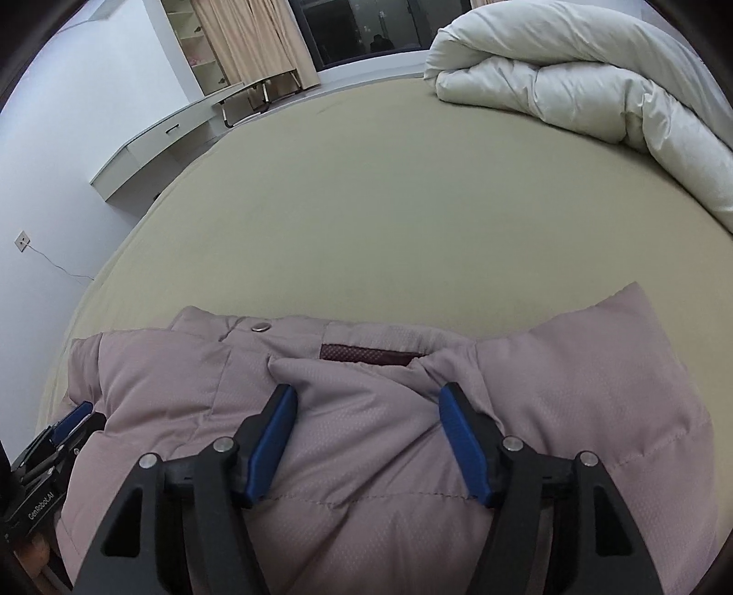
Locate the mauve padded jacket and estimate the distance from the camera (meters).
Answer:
[572, 412], 0.094 meters

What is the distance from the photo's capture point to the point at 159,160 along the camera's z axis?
56.59 inches

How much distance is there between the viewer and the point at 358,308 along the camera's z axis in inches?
6.94

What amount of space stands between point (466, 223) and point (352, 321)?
11.8 cm

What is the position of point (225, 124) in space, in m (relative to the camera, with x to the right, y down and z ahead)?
(-1.056, -1.430, 1.528)

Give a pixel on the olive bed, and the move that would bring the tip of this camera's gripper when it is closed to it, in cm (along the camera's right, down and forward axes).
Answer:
(390, 182), offset (2.2, -17.4, 13.6)

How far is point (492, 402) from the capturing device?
11.0 cm

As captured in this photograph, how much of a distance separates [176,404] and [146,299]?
22.6 centimetres

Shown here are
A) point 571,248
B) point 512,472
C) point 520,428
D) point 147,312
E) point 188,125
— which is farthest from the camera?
point 188,125

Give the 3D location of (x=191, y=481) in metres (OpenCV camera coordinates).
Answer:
(-0.053, 0.050, 0.061)

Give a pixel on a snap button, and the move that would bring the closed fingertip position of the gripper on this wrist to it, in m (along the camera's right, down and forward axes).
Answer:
(262,326), offset (-0.069, -0.030, 0.044)

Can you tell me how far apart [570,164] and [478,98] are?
291 mm

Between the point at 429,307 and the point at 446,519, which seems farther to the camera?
the point at 429,307

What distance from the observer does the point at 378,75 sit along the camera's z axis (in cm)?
139.8

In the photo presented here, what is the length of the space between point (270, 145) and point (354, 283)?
1.672 ft

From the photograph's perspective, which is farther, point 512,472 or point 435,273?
point 435,273

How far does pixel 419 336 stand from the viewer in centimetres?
14.3

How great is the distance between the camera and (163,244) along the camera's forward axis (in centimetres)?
35.8

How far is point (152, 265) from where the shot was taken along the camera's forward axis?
0.326m

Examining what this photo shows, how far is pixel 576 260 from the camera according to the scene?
6.06 inches
